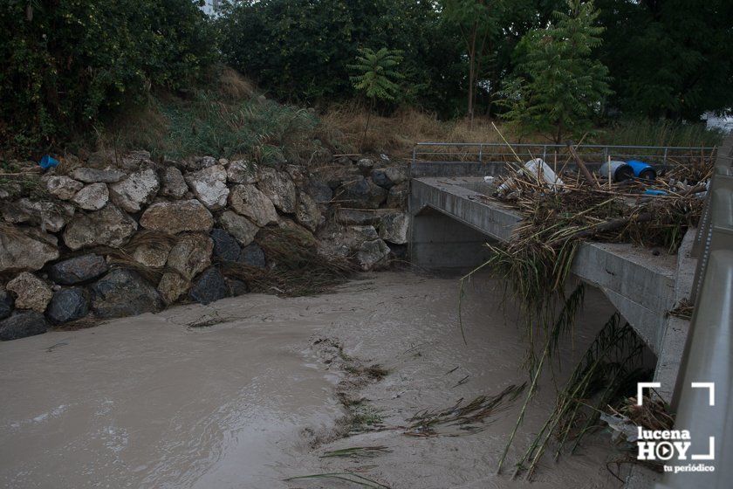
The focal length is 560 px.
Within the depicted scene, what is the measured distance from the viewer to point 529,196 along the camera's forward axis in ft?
25.9

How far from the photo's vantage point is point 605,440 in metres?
5.44

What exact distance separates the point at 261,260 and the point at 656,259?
7.69 meters

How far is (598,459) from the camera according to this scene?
17.2 feet

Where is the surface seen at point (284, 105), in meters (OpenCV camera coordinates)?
(-2.05, -3.50, 14.12)

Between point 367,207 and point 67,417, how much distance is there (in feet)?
25.6

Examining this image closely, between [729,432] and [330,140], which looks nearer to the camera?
[729,432]

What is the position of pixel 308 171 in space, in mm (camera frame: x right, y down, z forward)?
(-1300, -1632, 12586)

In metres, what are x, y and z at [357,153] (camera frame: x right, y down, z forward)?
(-0.22, -2.18, 13.43)

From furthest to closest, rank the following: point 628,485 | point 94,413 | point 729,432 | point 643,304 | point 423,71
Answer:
point 423,71
point 94,413
point 643,304
point 628,485
point 729,432

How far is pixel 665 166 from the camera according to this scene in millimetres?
13375

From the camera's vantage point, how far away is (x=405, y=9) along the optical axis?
16.4 m

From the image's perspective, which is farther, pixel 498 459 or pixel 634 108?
pixel 634 108

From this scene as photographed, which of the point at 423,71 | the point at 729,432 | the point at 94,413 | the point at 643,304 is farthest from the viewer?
the point at 423,71

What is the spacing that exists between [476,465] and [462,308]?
5150 mm

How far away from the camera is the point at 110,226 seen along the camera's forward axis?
10.2 m

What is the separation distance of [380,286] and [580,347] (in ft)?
14.4

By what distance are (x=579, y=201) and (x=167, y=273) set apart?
735cm

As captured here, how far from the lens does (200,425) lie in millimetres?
6582

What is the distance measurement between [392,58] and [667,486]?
42.9 feet

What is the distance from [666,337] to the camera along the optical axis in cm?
382

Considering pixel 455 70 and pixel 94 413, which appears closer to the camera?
pixel 94 413

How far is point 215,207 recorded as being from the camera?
11156mm
